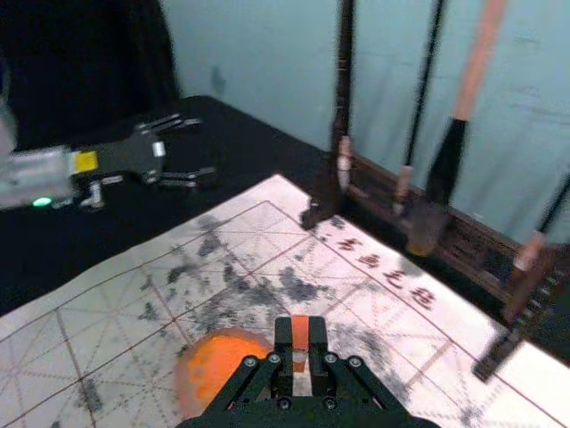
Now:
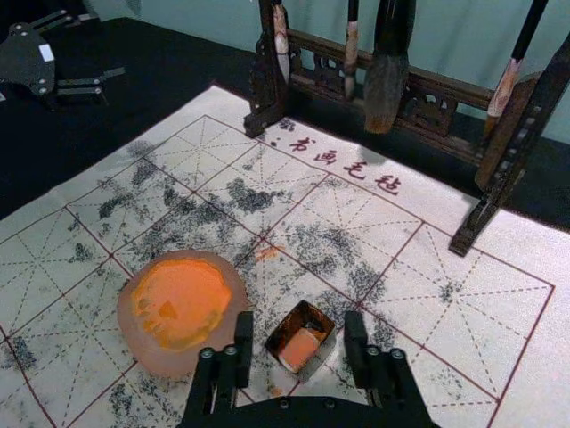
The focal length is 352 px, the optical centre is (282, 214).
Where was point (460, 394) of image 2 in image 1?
out of view
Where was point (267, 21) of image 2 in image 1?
[334, 145]
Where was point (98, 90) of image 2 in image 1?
[192, 184]
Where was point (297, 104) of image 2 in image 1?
[348, 205]
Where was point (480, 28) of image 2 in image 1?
[519, 173]
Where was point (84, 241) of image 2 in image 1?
[152, 301]
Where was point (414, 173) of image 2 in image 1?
[448, 291]
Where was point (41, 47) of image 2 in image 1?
[155, 144]
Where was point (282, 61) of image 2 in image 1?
[342, 176]
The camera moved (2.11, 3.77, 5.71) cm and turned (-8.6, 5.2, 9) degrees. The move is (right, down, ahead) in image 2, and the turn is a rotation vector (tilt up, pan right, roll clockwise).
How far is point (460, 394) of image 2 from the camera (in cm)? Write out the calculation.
Match in image 1: out of view, so can't triangulate
Depth ≈ 21.3 cm
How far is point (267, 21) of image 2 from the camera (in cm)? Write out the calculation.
Match in image 1: (334, 145)
Lens distortion: small
With the camera's turn undone = (334, 145) rotated by (8.6, -5.2, -9) degrees = (287, 84)
Parallax in y = 84 - 21 = 63 px
Pixels from centre = 84 - 214 = -130 px
Depth = (focal length × move down - pixels from centre × move ahead) / parallax = (352 × 3.77 - (-130) × 5.71) / 63 = (1327.04 - (-742.3)) / 63 = 2069.34 / 63 = 32.8 cm
